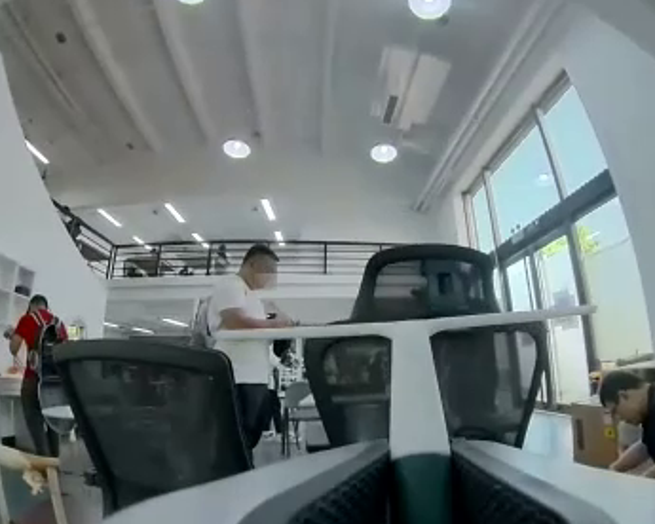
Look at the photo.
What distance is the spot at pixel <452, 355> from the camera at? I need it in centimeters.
Roughly 49.4 centimeters.
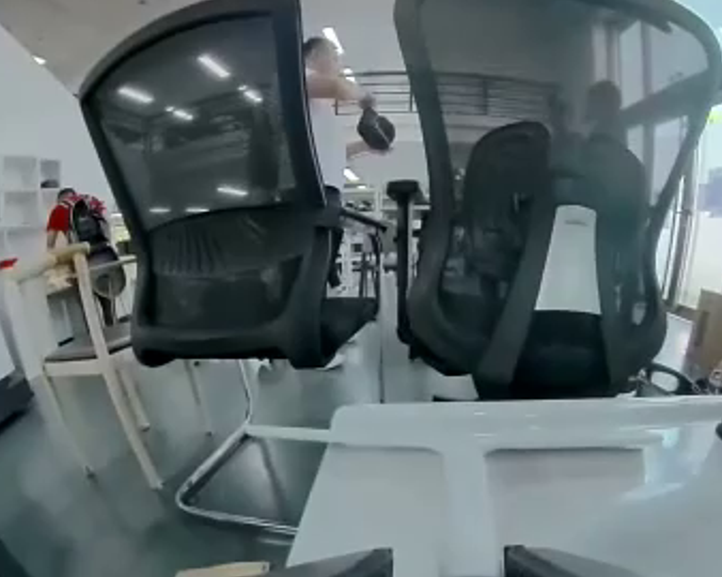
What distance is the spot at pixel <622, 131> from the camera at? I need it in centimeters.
Roughly 41.5 centimeters.
